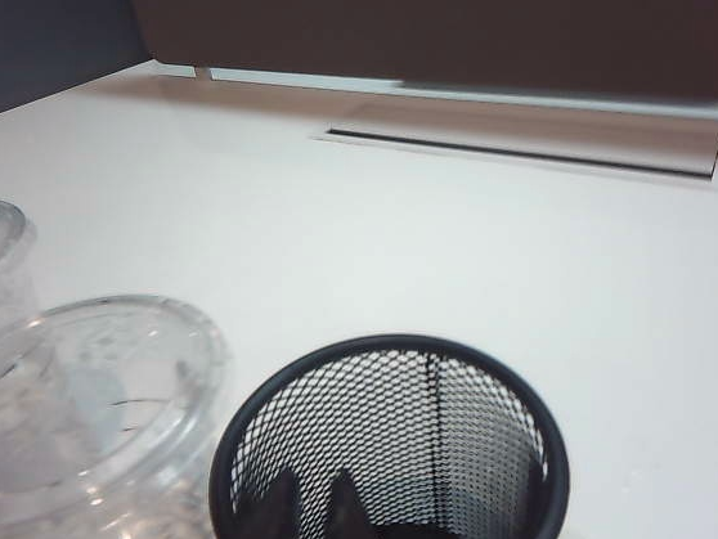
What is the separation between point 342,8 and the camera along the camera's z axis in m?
0.683

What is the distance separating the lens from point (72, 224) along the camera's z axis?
512 mm

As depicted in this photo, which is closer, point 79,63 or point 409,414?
point 409,414

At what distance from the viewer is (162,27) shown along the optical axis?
85.7cm

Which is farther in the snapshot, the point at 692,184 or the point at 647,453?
the point at 692,184

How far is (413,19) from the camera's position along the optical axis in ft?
2.116

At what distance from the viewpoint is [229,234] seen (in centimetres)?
46.6

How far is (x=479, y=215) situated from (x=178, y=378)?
0.822 ft

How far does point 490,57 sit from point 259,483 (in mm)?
576

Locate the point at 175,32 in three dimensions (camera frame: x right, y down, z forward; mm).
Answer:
(-264, -341, 850)

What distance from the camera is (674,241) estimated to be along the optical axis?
393 mm

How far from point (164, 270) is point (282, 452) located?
0.300m

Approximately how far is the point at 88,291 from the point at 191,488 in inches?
8.40

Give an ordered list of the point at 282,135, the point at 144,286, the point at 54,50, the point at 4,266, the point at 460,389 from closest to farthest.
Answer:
the point at 460,389, the point at 4,266, the point at 144,286, the point at 282,135, the point at 54,50

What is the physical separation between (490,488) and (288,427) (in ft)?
0.206

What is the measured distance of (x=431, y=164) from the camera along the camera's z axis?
541 mm

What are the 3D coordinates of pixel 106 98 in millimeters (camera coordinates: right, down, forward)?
(-363, -246, 852)

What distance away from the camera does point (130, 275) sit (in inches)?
16.95

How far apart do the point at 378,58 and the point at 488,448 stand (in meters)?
0.608

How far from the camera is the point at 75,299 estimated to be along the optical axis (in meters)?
0.411

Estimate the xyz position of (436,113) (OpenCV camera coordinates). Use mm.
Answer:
(88, -176, 657)

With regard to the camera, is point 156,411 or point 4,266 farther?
point 156,411

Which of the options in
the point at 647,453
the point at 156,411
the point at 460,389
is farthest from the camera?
the point at 156,411
